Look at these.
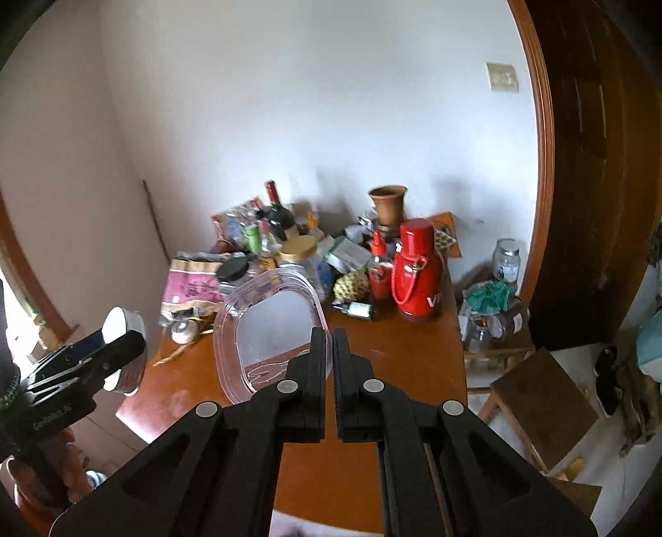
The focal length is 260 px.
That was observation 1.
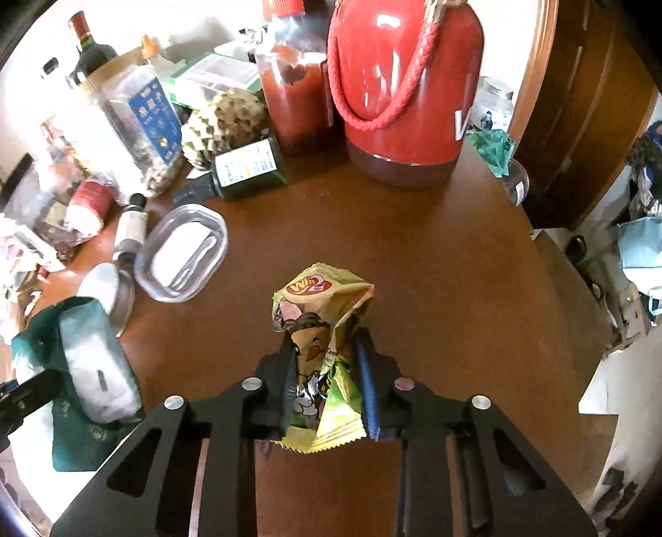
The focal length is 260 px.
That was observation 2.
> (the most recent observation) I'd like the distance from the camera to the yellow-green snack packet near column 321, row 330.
4.0 inches
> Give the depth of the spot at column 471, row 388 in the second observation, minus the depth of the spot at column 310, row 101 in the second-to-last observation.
-18.5 inches
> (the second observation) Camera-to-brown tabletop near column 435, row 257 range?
5.6 inches
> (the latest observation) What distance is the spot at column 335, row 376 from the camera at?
3.9 inches
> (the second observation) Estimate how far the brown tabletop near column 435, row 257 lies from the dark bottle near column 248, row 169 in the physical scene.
5.6 inches
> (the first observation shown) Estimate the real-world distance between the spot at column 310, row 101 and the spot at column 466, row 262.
27.1 inches
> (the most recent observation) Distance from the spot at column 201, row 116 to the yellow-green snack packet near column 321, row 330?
8.7 inches
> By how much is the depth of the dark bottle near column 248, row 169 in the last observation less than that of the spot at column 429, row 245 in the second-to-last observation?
9.4 inches
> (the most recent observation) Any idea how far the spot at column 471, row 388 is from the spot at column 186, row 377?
6.3 inches
